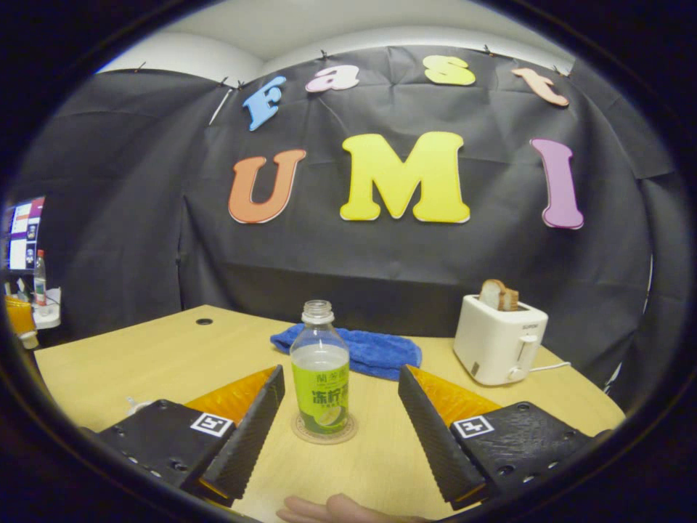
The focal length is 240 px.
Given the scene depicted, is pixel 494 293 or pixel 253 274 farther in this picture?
pixel 253 274

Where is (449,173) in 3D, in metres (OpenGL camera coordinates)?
(0.278, 0.274, -0.555)

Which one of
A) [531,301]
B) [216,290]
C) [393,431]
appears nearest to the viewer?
[393,431]

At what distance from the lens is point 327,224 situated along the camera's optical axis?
68.7 cm

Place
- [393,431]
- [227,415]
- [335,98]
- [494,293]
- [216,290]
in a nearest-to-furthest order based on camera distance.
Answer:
[227,415]
[393,431]
[494,293]
[335,98]
[216,290]

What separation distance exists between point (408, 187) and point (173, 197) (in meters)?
1.08

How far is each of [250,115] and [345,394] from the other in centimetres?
129.6

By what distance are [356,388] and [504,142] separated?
80.2 centimetres

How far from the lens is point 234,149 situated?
87.5cm

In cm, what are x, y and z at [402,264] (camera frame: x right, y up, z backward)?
(14.3, -1.0, -60.5)

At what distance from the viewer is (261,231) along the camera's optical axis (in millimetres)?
777

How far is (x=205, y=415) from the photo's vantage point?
62 mm

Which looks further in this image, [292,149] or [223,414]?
[292,149]

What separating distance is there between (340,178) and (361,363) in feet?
1.92

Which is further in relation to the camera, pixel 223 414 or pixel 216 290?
pixel 216 290

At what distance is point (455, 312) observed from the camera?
22.32 inches

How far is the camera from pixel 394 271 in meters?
0.61

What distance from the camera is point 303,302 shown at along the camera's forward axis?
28.23 inches

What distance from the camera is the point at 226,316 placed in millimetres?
709

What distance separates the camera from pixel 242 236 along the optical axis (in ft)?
2.64

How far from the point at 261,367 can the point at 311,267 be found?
0.38 m

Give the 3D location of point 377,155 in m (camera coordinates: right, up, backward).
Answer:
(0.087, 0.366, -0.635)

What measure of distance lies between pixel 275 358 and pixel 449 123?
0.87m
